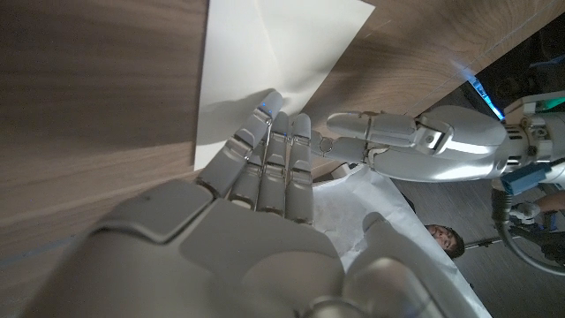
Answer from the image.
Prompt: quick check: point (228, 49) or point (281, 66) closer to cam?
Response: Point (228, 49).

Prompt: Measured from the camera, is point (468, 162) farther than point (106, 133)?
Response: Yes.

Prompt: I wonder if the envelope at (282, 53) is further away from the camera than point (117, 86).
Response: Yes.

Prompt: Say the depth of point (52, 34).
Response: 0.068 meters.

Prompt: what depth is point (305, 62) at
Response: 0.146 meters.

